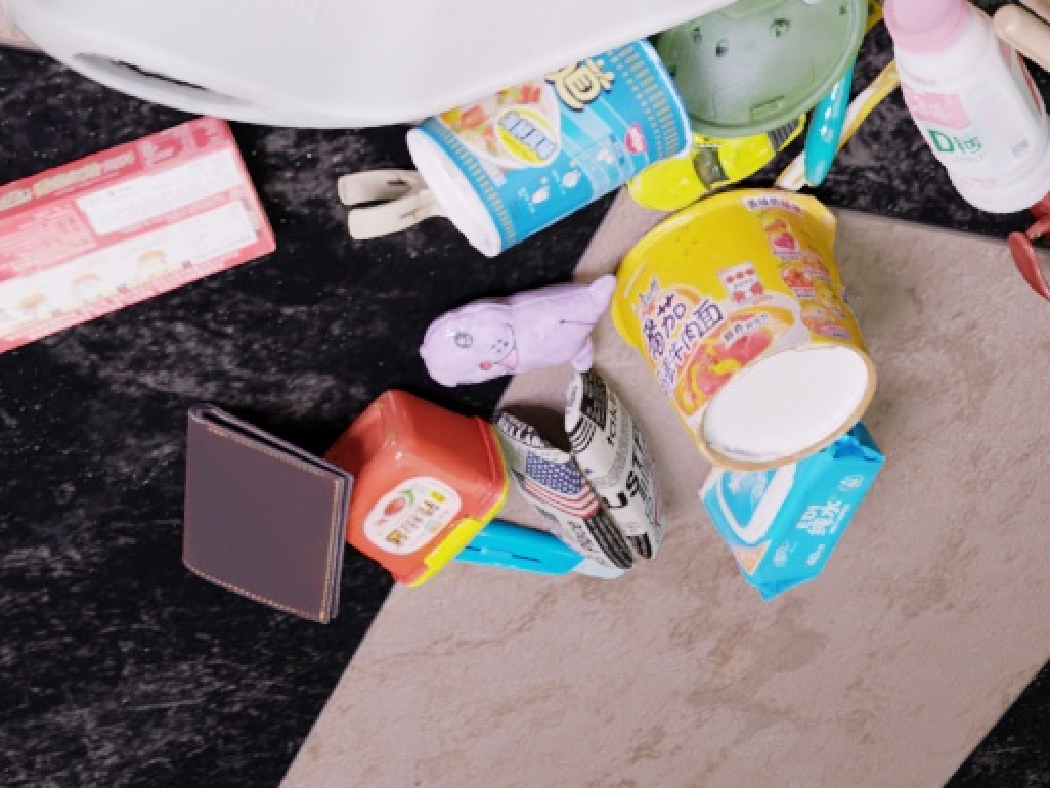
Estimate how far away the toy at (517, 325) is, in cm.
104.0
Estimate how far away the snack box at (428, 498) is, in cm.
105.8
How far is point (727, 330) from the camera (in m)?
1.010
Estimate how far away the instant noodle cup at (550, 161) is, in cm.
89.2
